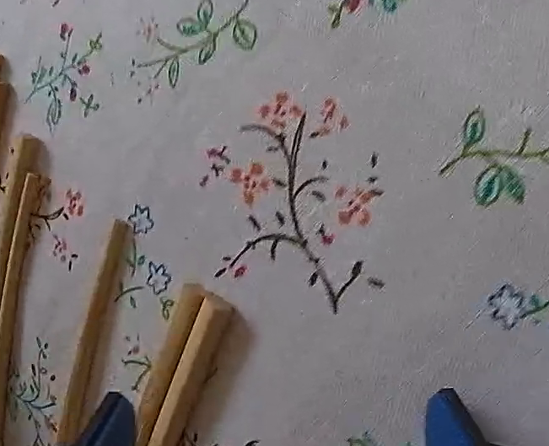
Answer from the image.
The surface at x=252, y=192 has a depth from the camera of 13.9 centimeters.
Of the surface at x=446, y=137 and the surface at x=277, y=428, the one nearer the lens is the surface at x=446, y=137.
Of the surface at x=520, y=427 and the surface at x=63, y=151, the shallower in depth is the surface at x=520, y=427.
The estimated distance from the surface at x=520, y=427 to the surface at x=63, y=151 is 16.6 centimeters.
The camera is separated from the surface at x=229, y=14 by 14.1 centimeters.
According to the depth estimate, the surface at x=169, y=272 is 15.2 centimeters from the camera.
